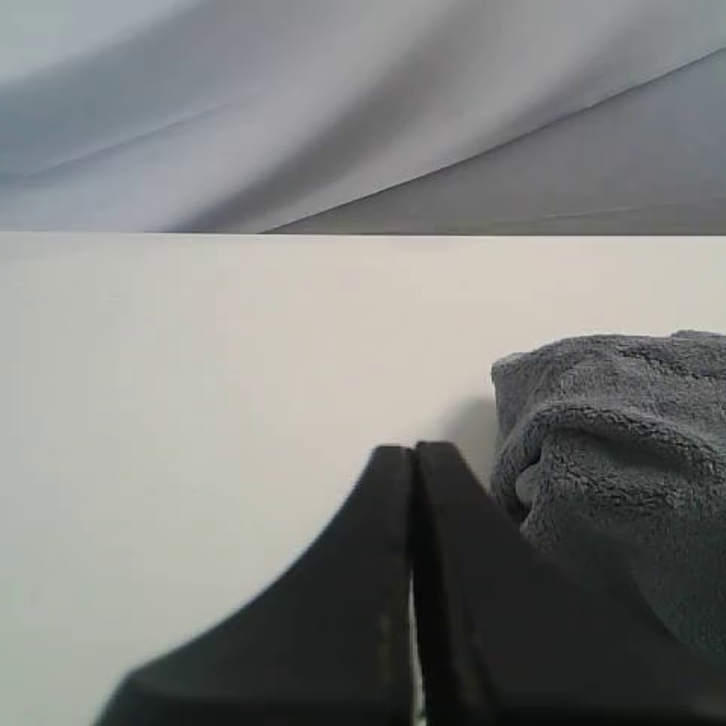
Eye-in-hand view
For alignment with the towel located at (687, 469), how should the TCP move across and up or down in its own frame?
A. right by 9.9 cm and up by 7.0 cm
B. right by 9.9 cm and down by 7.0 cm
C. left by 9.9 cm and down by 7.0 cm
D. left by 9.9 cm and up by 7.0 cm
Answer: B
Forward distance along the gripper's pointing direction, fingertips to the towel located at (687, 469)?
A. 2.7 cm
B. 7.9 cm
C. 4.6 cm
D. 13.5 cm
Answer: D
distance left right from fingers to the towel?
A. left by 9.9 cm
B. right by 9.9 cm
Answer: B
